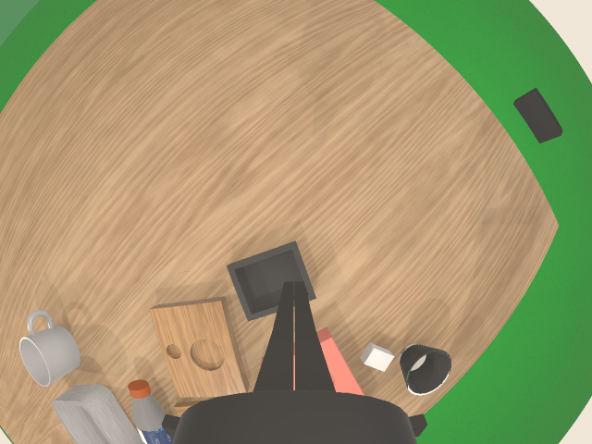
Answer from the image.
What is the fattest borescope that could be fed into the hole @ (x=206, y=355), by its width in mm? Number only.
42
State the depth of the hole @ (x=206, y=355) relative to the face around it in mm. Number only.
8
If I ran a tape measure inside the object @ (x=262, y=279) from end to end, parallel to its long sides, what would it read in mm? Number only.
65
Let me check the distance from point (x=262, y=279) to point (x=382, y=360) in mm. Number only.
175
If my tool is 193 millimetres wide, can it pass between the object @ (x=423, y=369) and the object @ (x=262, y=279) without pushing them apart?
No.
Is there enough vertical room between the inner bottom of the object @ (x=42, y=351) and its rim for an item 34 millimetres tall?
Yes.
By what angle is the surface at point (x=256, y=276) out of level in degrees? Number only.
0
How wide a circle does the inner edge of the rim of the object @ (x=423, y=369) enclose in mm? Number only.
59
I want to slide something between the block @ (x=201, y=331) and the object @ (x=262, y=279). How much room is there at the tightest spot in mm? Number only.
20
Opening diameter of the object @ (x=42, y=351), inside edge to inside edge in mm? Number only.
74
